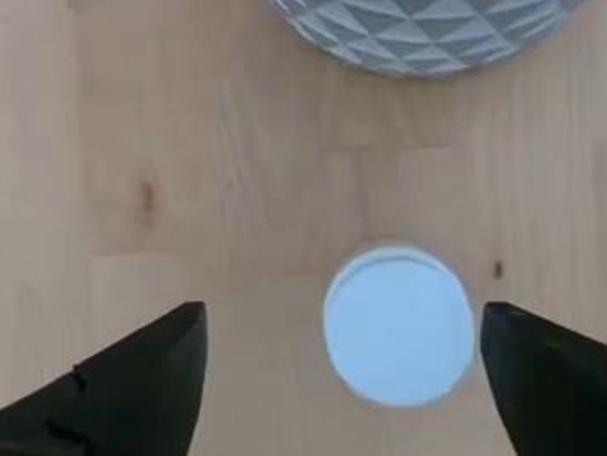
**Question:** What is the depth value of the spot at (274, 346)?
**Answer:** I'd say 20.9 cm.

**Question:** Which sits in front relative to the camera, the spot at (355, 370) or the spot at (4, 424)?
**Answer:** The spot at (4, 424) is nearer.

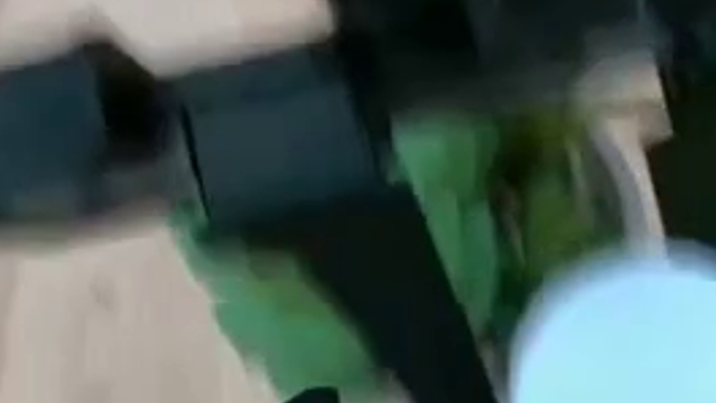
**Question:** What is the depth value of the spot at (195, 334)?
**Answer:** I'd say 40.2 cm.

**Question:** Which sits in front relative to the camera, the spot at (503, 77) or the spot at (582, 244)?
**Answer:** The spot at (503, 77) is nearer.

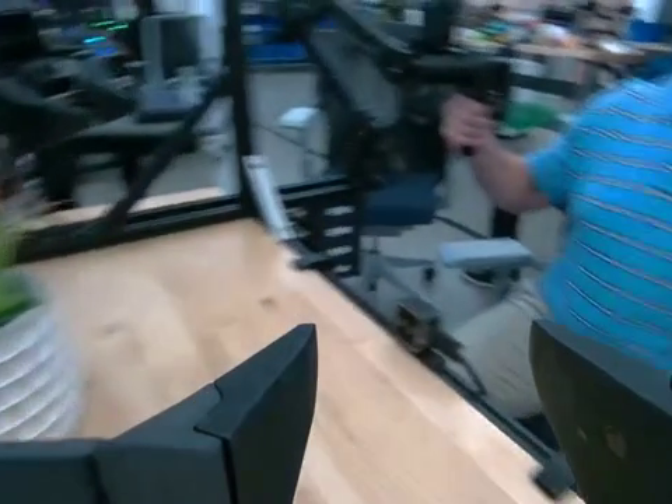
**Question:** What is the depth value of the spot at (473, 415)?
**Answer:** I'd say 39.6 cm.

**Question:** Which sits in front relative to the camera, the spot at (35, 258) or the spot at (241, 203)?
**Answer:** The spot at (35, 258) is nearer.

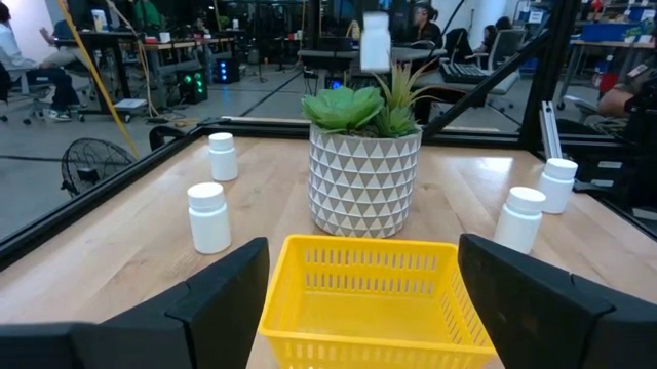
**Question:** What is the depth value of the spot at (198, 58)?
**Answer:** I'd say 370.2 cm.

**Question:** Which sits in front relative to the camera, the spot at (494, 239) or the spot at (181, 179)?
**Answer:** The spot at (494, 239) is nearer.

